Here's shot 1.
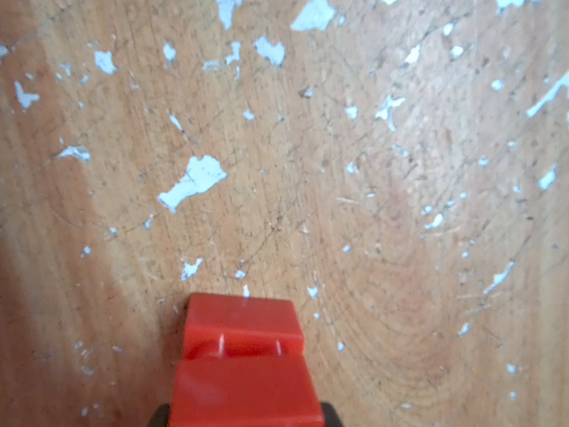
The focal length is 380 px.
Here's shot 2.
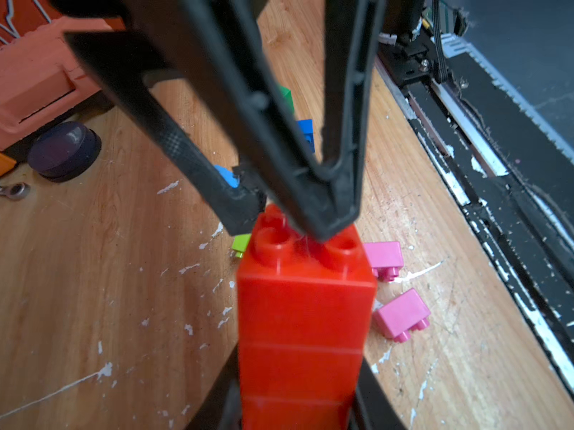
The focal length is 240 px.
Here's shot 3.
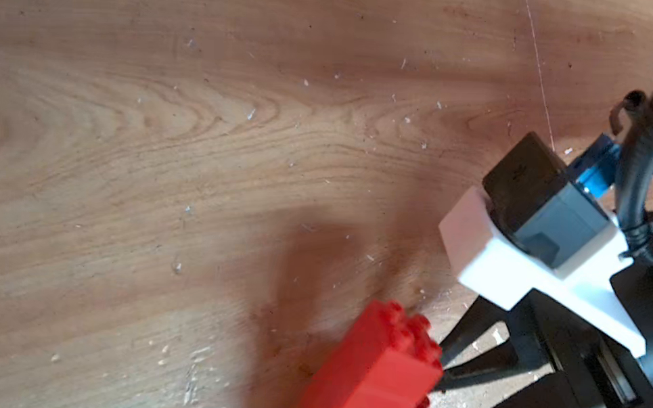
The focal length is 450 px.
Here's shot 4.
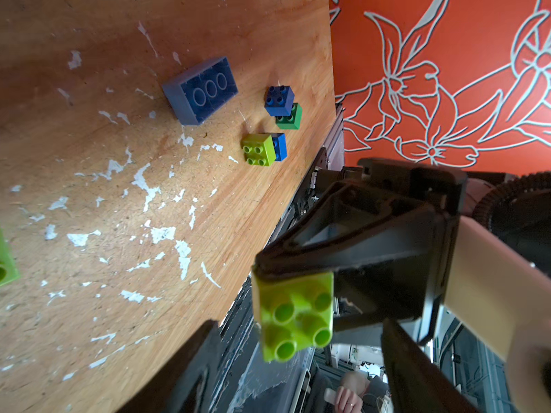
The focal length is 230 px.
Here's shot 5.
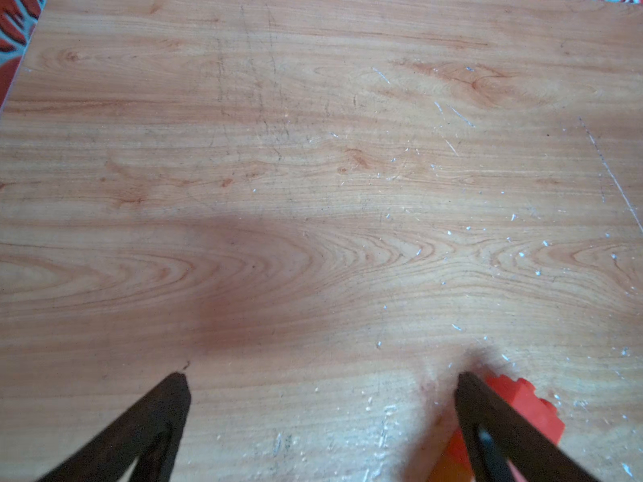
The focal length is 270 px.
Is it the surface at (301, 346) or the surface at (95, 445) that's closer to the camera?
The surface at (95, 445)
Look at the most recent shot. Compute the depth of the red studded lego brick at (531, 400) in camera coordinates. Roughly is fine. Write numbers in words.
Sixteen centimetres
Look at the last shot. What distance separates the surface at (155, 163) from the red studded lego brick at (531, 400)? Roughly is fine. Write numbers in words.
Thirty centimetres
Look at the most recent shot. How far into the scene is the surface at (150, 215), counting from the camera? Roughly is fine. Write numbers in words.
Twenty centimetres
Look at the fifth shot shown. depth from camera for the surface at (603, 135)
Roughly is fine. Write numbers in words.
Twenty-eight centimetres
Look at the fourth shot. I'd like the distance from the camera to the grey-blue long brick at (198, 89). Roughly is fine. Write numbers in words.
Nineteen centimetres
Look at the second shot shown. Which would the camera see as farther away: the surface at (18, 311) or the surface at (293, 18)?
The surface at (293, 18)
